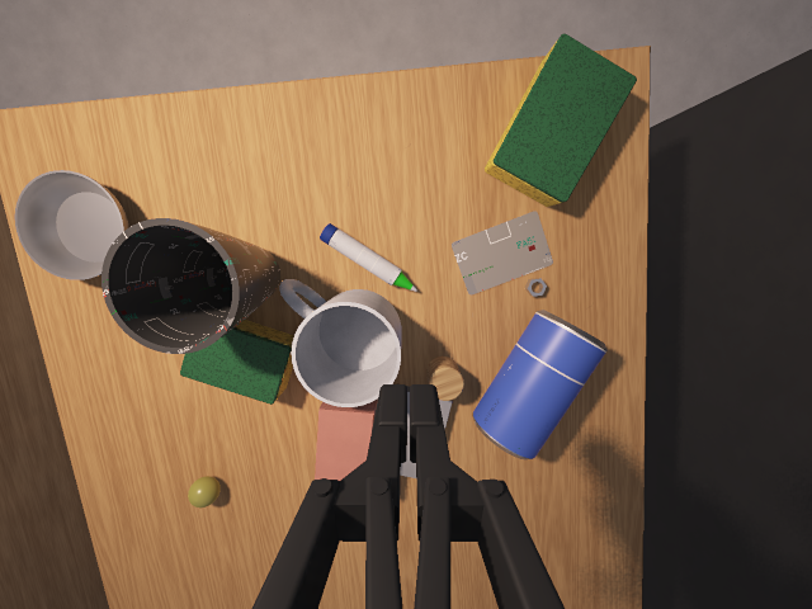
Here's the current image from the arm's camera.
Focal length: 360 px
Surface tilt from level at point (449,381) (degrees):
0°
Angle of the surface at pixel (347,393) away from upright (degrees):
0°
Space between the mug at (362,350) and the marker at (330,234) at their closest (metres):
0.014 m
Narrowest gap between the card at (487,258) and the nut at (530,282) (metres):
0.005 m
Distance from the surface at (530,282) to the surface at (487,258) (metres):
0.046 m
